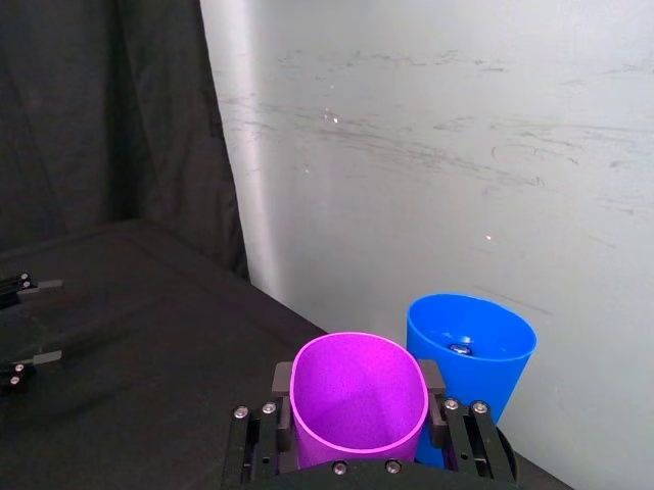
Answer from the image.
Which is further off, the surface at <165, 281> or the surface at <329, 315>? the surface at <329, 315>
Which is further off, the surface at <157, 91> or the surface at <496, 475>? the surface at <157, 91>
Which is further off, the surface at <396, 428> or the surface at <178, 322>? the surface at <178, 322>
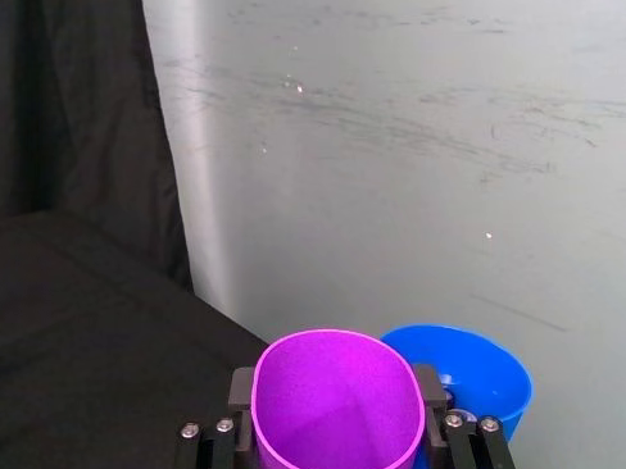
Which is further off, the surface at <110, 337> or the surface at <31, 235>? the surface at <31, 235>
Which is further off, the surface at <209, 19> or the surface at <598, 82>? the surface at <209, 19>
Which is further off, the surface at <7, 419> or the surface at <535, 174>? the surface at <535, 174>
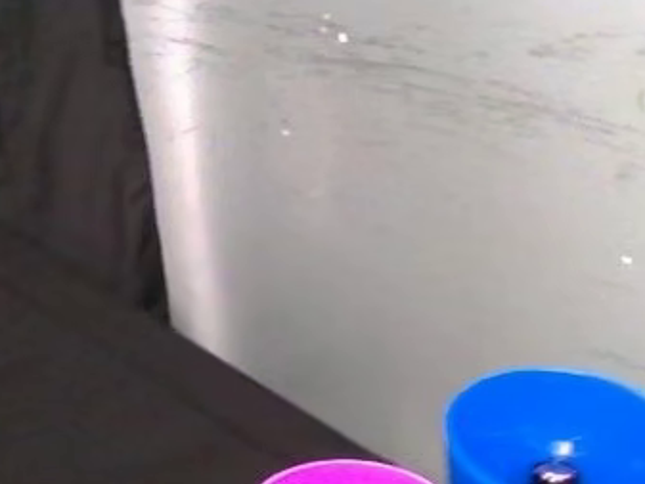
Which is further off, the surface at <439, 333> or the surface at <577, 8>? the surface at <439, 333>
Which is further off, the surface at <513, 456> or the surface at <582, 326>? the surface at <582, 326>
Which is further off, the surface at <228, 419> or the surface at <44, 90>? the surface at <44, 90>
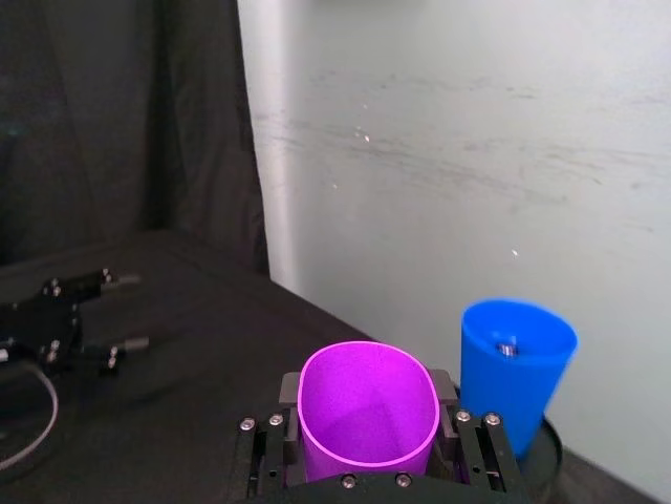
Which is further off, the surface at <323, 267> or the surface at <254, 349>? the surface at <323, 267>
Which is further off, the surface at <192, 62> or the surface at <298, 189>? the surface at <298, 189>
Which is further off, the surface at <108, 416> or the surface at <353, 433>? the surface at <108, 416>
